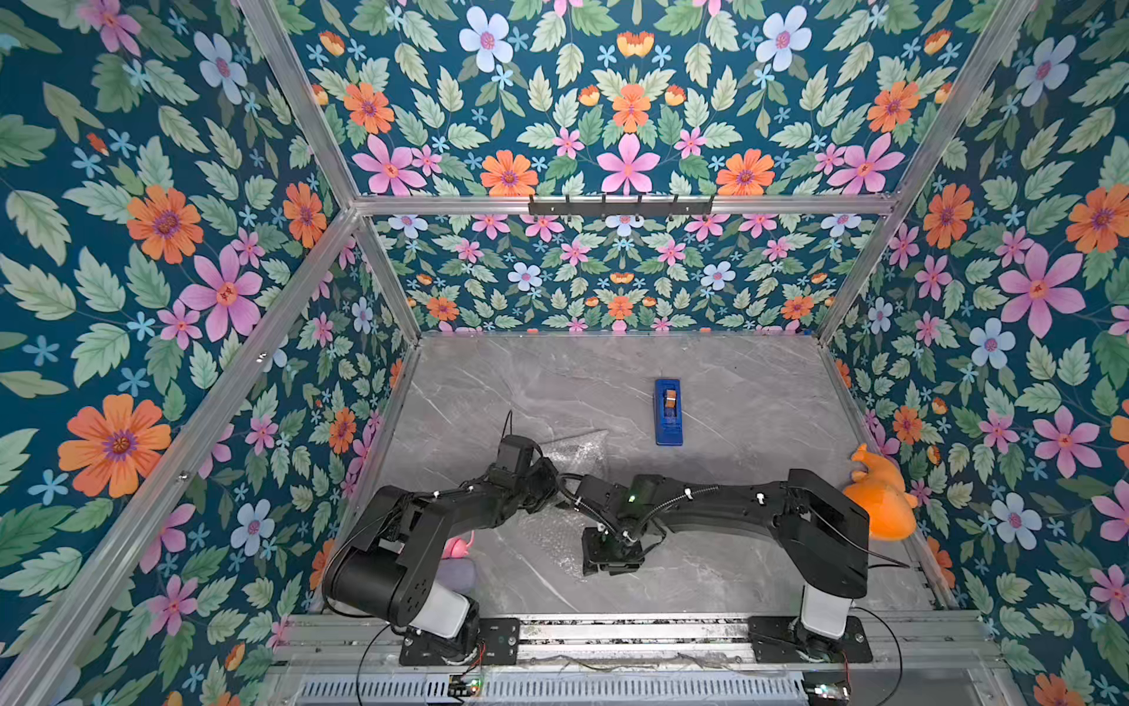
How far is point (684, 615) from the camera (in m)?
0.783
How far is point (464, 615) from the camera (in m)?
0.651
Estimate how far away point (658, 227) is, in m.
1.018
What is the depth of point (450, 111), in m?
0.811
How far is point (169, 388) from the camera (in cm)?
57.1
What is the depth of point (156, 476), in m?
0.533
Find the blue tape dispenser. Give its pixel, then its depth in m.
(667, 392), 1.011 m
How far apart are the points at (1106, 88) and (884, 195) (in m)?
0.365
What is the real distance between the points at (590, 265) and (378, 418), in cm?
66.6
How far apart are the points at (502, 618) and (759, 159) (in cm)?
102.0
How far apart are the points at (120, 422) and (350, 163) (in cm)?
62.7
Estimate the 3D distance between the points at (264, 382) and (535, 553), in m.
0.574
